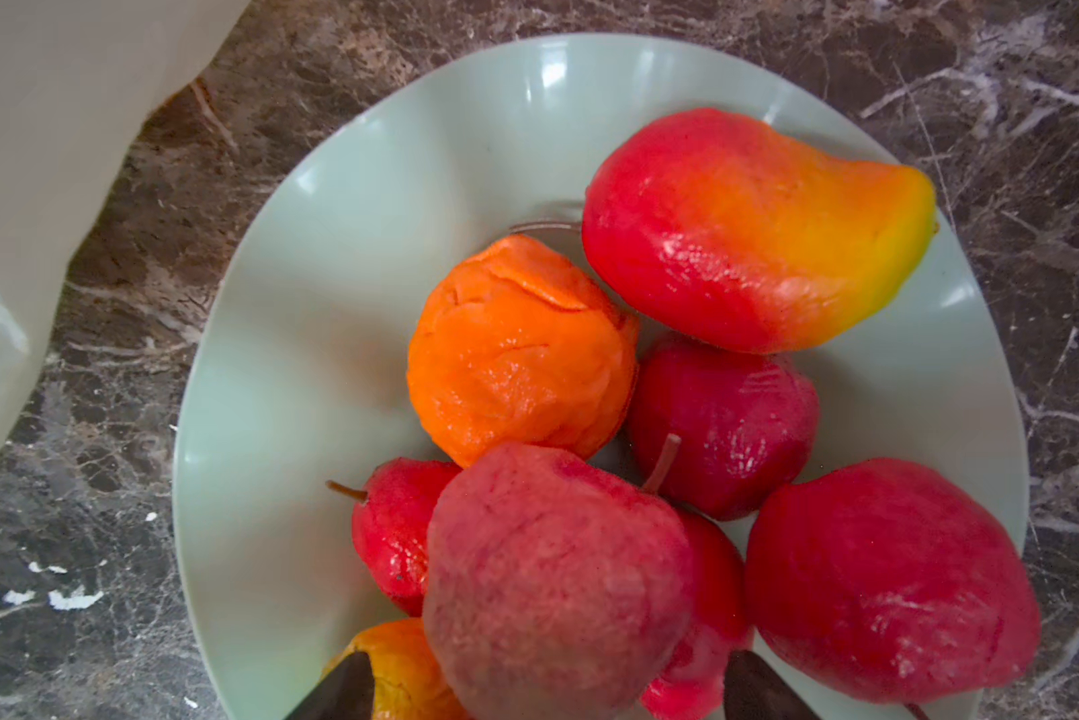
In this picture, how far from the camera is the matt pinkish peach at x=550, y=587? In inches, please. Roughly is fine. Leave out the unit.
3
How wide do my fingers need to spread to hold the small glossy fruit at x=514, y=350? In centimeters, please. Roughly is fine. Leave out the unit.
7
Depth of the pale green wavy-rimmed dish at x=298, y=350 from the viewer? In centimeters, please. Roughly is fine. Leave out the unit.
13
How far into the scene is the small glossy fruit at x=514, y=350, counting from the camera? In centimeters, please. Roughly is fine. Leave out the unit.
12
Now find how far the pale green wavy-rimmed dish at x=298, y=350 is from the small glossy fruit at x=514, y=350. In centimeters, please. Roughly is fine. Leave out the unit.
7
